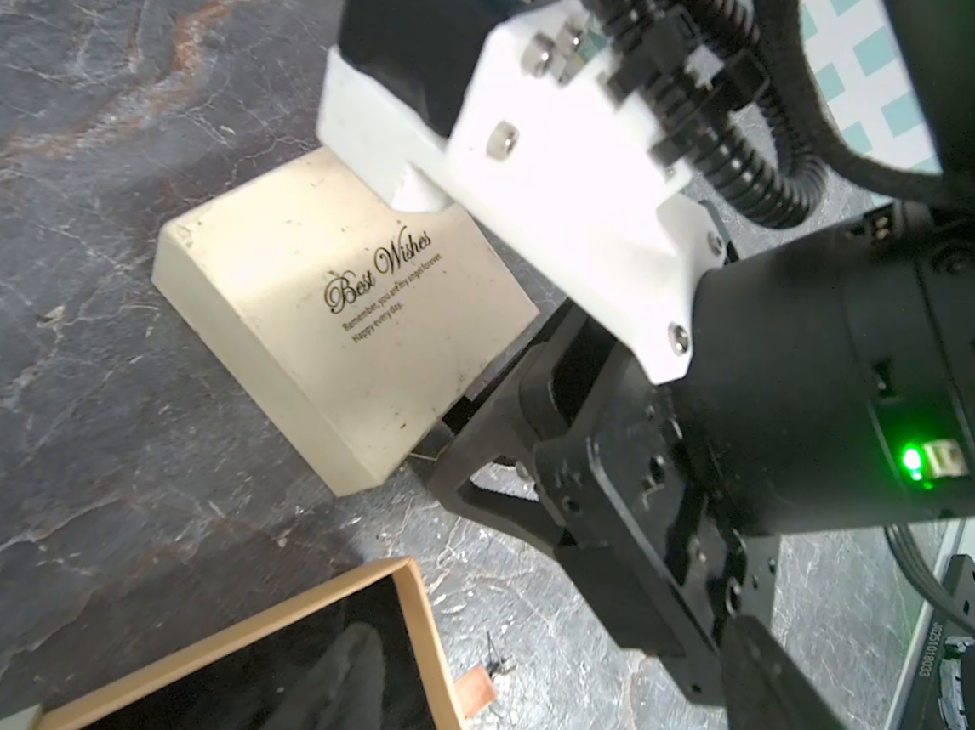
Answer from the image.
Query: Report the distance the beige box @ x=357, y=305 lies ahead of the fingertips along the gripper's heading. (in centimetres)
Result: 8.2
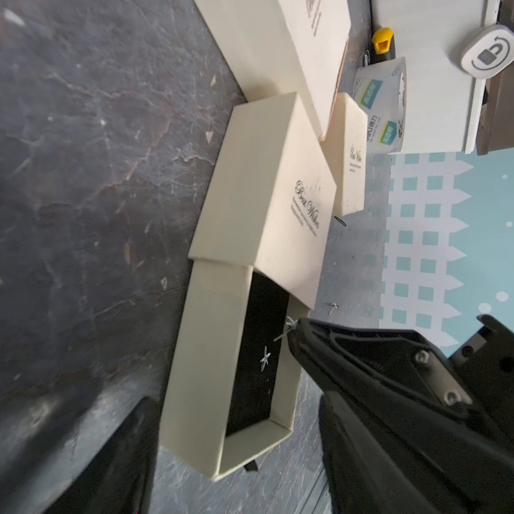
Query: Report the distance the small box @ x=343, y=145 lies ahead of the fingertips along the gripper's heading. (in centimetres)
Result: 14.6
